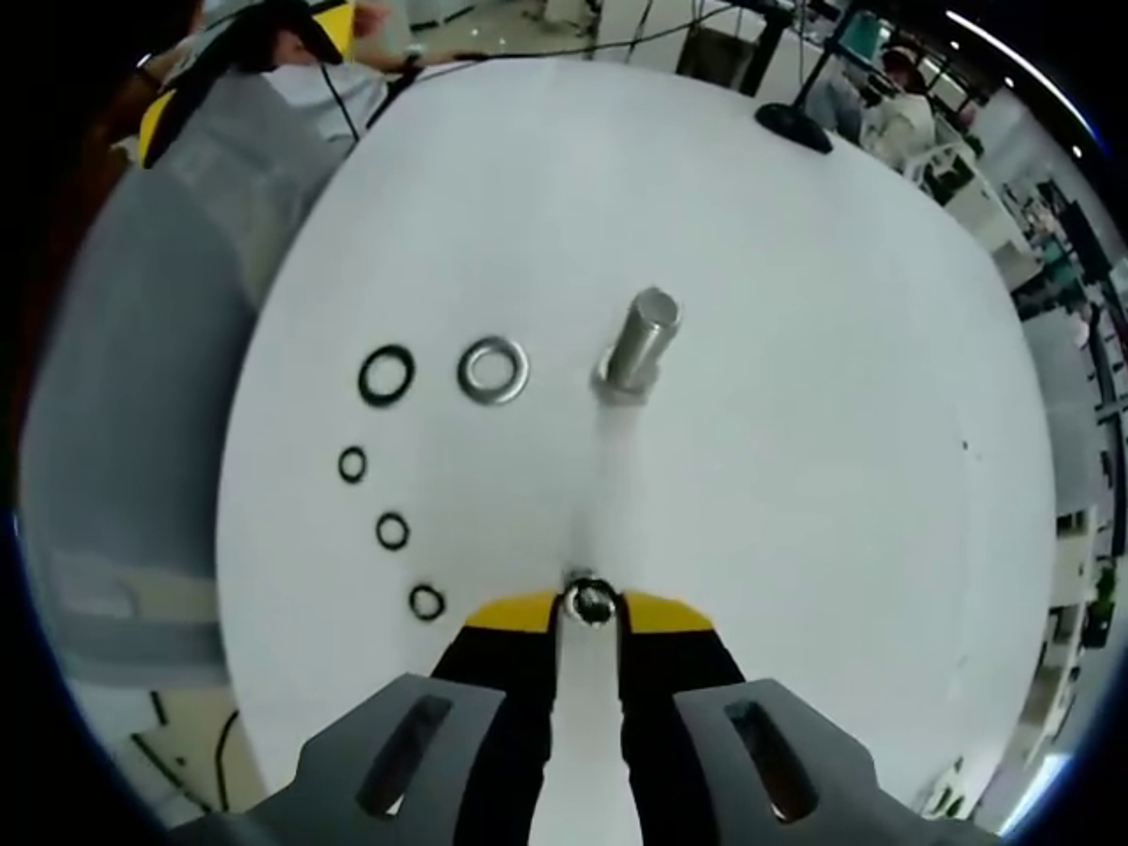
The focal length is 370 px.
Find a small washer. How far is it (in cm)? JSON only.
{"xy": [490, 344], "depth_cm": 18.4}
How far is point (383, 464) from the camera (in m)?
0.166
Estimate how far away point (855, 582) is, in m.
0.167
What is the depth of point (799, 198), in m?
0.246
